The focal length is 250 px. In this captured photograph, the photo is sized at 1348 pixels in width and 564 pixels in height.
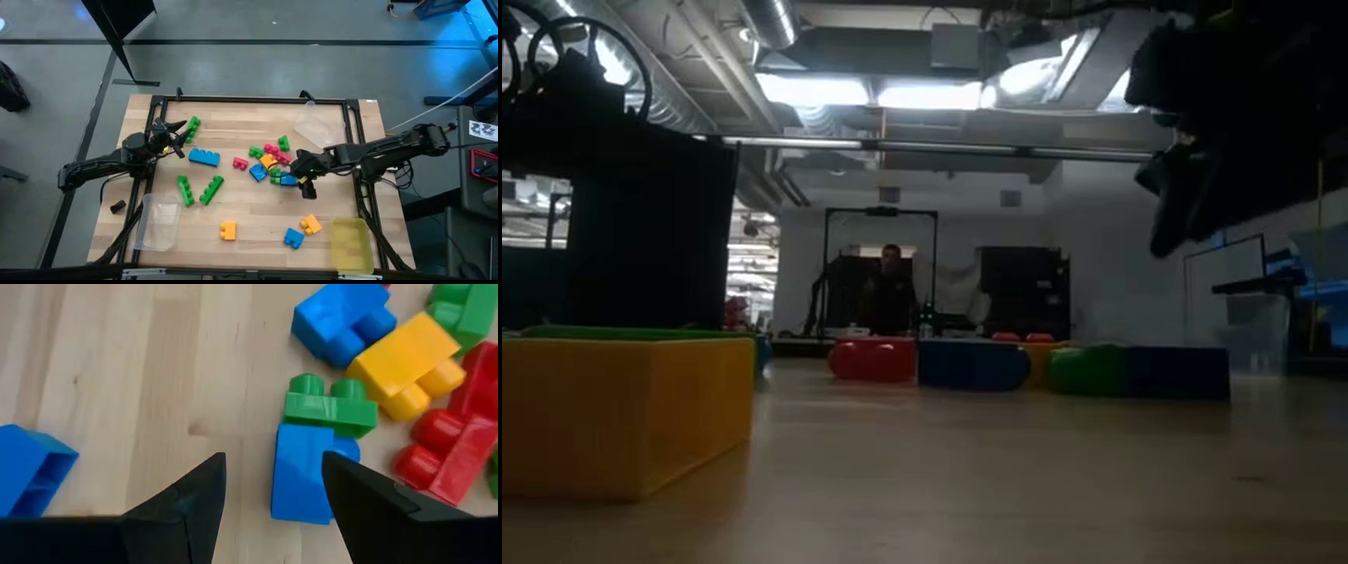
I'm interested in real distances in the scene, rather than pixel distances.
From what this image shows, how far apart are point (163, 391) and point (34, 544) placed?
195 mm

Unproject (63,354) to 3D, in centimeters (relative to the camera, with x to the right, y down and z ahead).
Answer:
(-17.4, -6.6, 23.7)

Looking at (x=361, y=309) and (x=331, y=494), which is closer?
(x=331, y=494)

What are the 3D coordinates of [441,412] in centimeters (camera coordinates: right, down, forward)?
(13.7, -0.8, 17.7)

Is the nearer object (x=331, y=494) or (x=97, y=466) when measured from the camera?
(x=331, y=494)

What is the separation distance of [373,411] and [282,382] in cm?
7.5

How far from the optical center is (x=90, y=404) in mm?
224

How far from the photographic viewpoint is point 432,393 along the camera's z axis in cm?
18.6

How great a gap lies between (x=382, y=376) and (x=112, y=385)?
0.22 metres

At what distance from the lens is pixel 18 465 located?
0.18 metres

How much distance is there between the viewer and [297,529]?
19.1 cm

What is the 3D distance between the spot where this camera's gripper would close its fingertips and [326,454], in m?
0.02

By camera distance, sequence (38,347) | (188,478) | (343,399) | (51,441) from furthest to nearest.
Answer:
(38,347)
(51,441)
(343,399)
(188,478)

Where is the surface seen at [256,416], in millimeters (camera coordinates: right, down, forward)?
(7, -6, 210)

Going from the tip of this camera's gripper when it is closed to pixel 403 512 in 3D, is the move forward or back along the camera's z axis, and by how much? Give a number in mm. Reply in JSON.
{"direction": "back", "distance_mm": 51}

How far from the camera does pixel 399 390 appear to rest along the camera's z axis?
0.17m

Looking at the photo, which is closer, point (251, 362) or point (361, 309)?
point (361, 309)

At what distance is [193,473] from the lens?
84 millimetres

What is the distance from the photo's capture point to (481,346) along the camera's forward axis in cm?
18.7

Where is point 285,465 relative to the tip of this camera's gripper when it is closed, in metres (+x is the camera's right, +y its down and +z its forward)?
(0.014, 0.009, 0.057)

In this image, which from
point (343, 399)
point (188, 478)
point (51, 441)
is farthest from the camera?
point (51, 441)

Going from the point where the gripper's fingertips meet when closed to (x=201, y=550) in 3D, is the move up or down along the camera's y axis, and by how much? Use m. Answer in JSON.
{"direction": "down", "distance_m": 0.018}

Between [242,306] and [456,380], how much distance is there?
18.0 cm

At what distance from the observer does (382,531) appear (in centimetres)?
6.4

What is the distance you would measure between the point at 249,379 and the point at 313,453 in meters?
0.09

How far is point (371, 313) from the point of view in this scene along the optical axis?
0.620 feet

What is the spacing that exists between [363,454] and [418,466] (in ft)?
0.12
